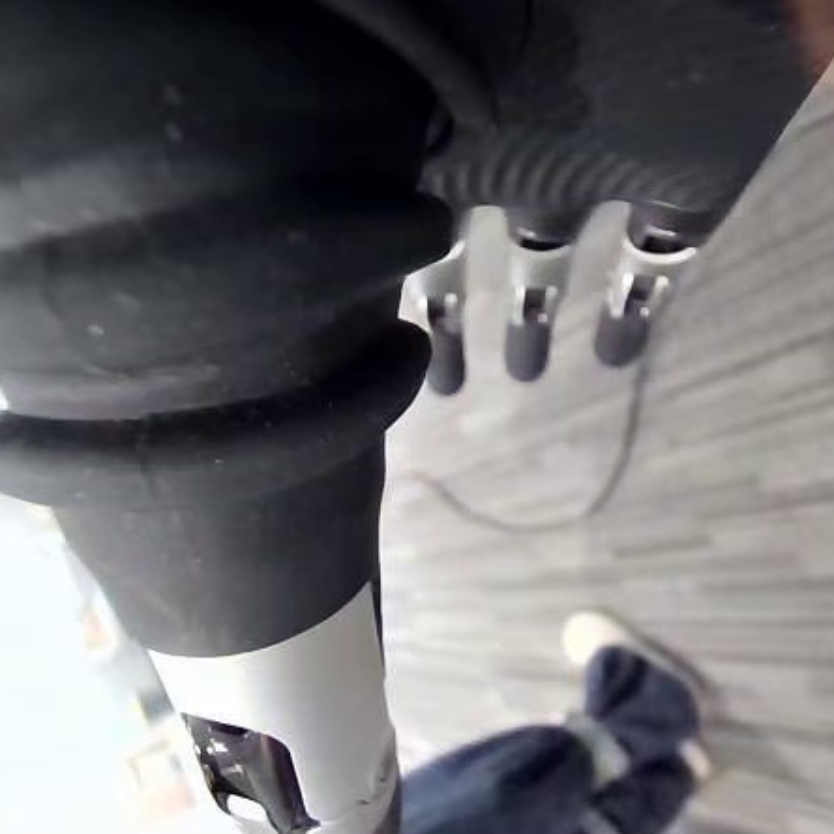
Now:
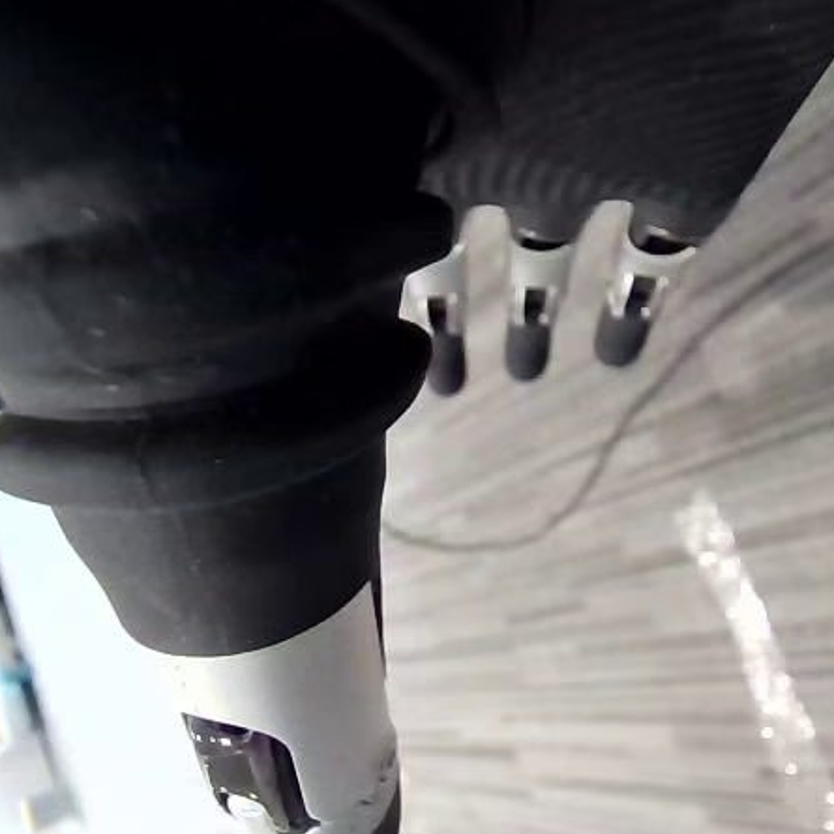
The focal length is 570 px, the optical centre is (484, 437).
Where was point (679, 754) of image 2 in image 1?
[812, 698]
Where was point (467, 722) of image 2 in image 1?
[566, 652]
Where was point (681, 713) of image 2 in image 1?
[818, 657]
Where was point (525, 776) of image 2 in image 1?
hidden
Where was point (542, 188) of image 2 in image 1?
on the gripper
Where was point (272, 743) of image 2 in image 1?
on the gripper
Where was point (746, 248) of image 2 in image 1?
out of view
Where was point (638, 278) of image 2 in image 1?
on the gripper
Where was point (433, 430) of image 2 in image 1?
hidden
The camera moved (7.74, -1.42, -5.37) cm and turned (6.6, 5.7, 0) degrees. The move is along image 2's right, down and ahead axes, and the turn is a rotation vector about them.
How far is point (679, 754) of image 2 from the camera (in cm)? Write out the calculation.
Same point in image 1: (812, 698)
Lens distortion: small
Without the rotation = (812, 698) rotated by (-6.6, -5.7, 0) degrees = (757, 766)
Disparity in x = 757 - 679 = 78 px
Pixels from centre = 757 - 484 = 273 px
Depth = (focal length · move right - pixels from centre · move ahead) / disparity = (570 · 7.74 - 273 · (-5.37)) / 78 = (4411.8 - (-1466.01)) / 78 = 5877.81 / 78 = 75.4 cm
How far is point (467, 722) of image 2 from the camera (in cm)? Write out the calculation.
Same point in image 1: (566, 652)
Lens distortion: small
Without the rotation = (566, 652) rotated by (-6.6, -5.7, 0) degrees = (511, 728)
Disparity in x = 511 - 467 = 44 px
Pixels from centre = 511 - 484 = 27 px
Depth = (focal length · move right - pixels from centre · move ahead) / disparity = (570 · 7.74 - 27 · (-5.37)) / 44 = (4411.8 - (-144.99)) / 44 = 4556.79 / 44 = 103.6 cm
